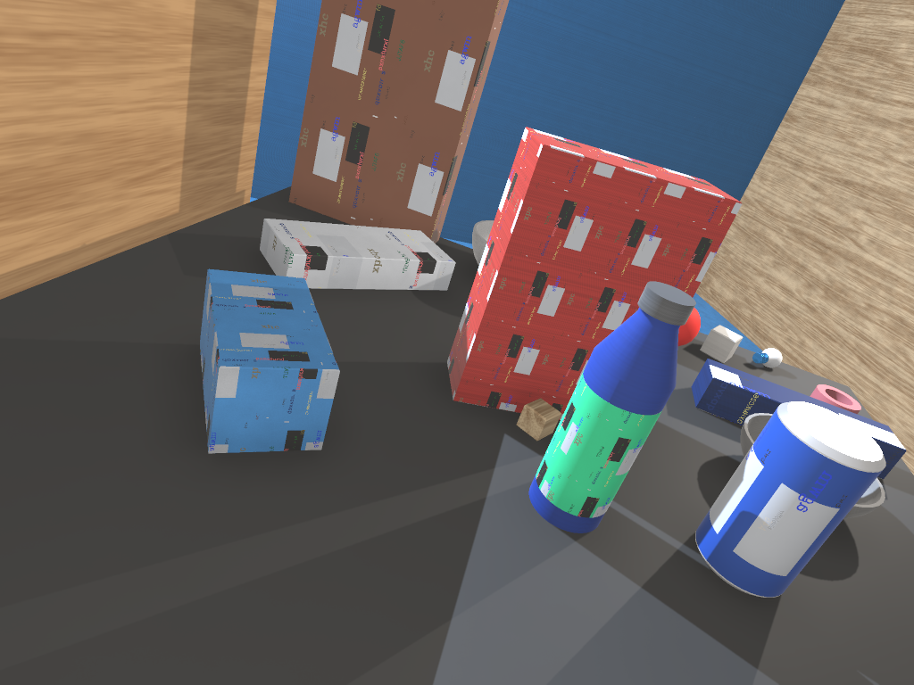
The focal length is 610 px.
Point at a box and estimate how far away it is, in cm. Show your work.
Location: (354, 256)
Opposite edges: (260, 251), (453, 266)
Apparent size = sqrt((453 - 260)^2 + (266 - 251)^2) = 194 px
Physical size: about 20.6 cm
Depth = focal length * physical size / apparent size = 610 * 20.6 / 194 = 64.8 cm
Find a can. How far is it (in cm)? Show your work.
Location: (787, 498)
Opposite edges: (720, 576), (845, 419)
Apparent size = sqrt((845 - 720)^2 + (576 - 419)^2) = 201 px
Physical size: about 13.1 cm
Depth = focal length * physical size / apparent size = 610 * 13.1 / 201 = 39.8 cm
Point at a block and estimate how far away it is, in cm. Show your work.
Location: (538, 419)
Opposite edges: (527, 433), (549, 404)
Apparent size = sqrt((549 - 527)^2 + (433 - 404)^2) = 36 px
Physical size: about 3.0 cm
Depth = focal length * physical size / apparent size = 610 * 3.0 / 36 = 50.8 cm
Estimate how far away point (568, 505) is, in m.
0.403
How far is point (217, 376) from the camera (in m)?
0.354
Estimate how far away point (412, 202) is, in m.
0.764
